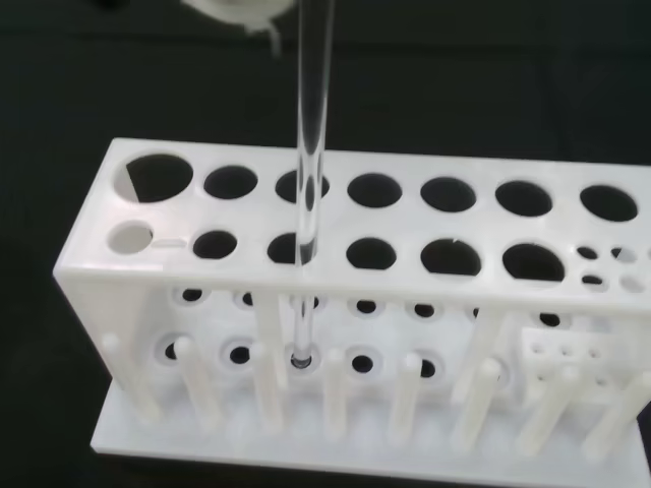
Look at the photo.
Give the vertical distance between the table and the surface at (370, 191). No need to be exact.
0.08 metres.
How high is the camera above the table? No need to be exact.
0.26 metres.
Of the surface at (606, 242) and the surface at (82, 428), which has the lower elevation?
The surface at (82, 428).
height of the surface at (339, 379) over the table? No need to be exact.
0.05 metres.
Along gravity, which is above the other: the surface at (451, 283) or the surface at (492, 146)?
The surface at (451, 283).
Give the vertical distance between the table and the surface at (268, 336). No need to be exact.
0.06 metres.
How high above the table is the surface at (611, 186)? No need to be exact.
0.08 metres.
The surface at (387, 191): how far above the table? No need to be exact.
0.08 metres.
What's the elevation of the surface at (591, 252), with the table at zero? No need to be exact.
0.08 metres.
